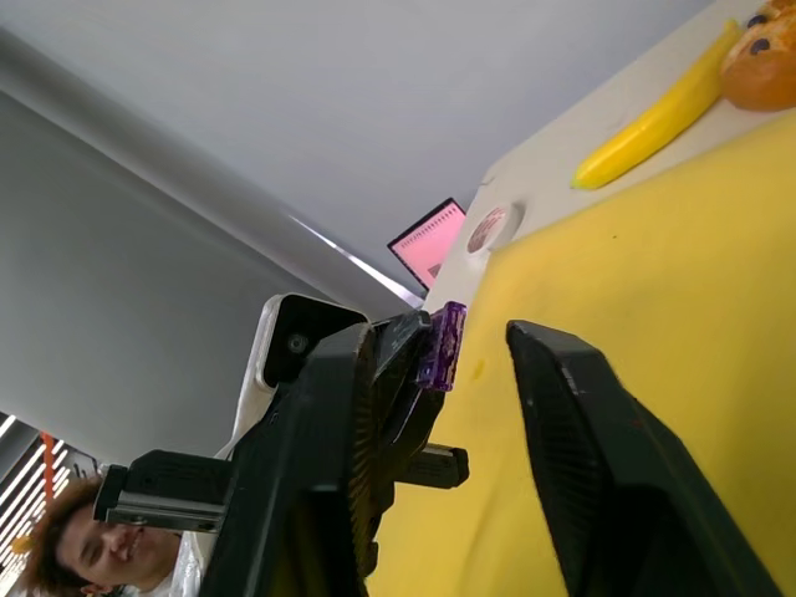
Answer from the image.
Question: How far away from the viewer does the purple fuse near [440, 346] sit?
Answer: 4.4 inches

